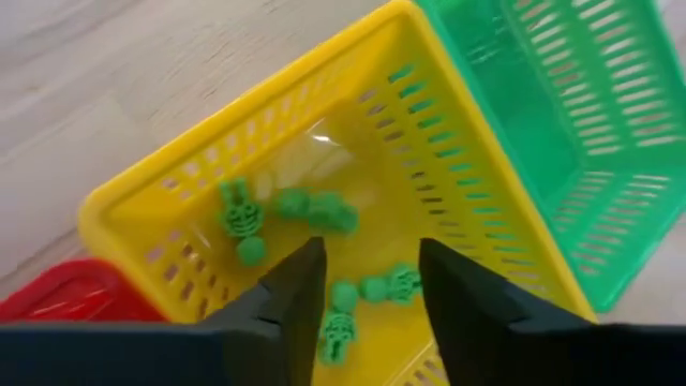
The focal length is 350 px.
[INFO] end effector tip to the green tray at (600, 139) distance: 0.173 metres
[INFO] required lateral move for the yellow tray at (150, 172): left
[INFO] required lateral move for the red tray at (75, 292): left
